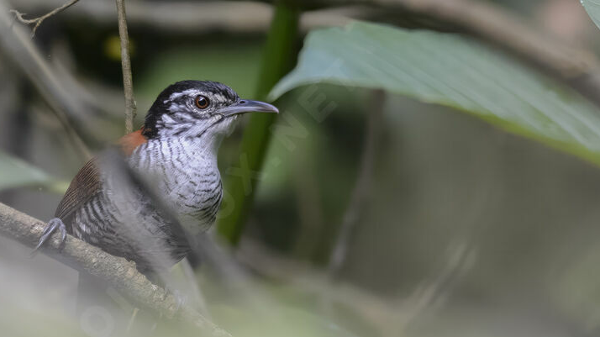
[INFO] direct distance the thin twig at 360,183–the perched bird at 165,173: 15.8 cm
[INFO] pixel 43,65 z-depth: 32.5 cm
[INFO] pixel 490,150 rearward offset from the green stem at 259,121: 21.2 cm
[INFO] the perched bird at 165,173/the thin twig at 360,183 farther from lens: the thin twig
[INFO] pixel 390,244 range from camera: 47.5 cm
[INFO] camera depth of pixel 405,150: 57.7 cm
